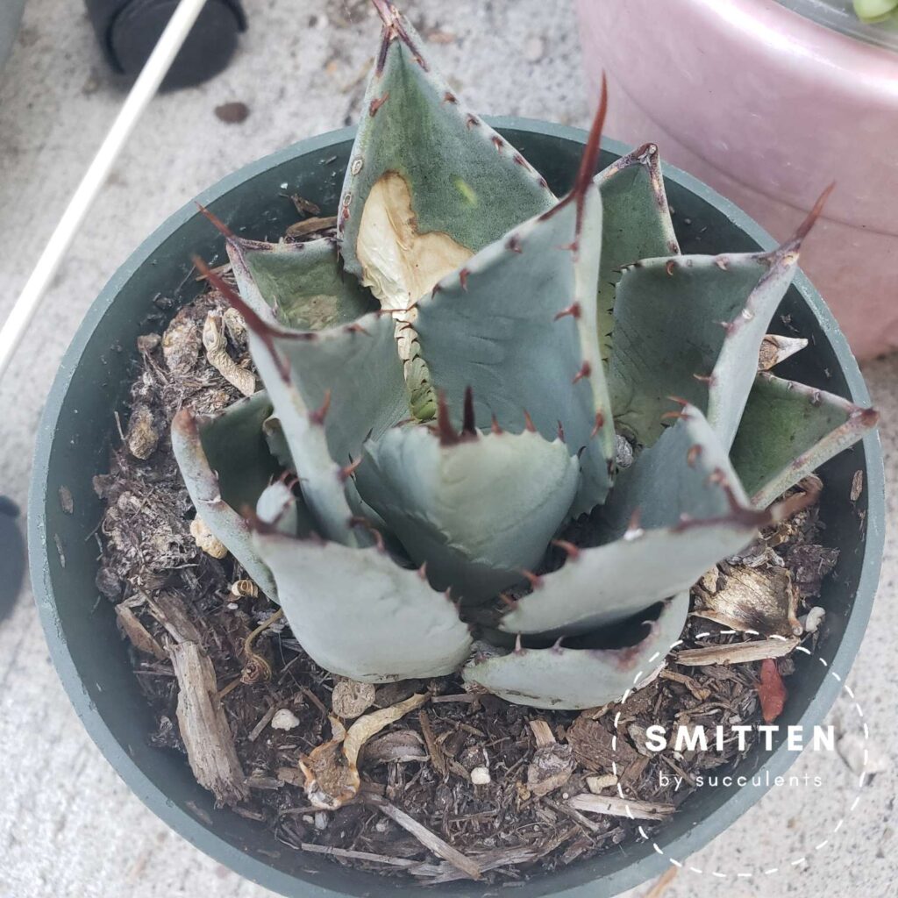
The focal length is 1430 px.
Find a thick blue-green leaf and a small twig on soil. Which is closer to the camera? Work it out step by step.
Thick blue-green leaf: at (530, 331), depth ≈ 24.2 cm
Small twig on soil: at (204, 724), depth ≈ 28.3 cm
Comparison: 24.2 < 28.3
Closer to the camera: thick blue-green leaf
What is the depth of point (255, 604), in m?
0.29
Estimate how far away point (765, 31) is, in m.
0.27
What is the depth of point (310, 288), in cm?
27.5
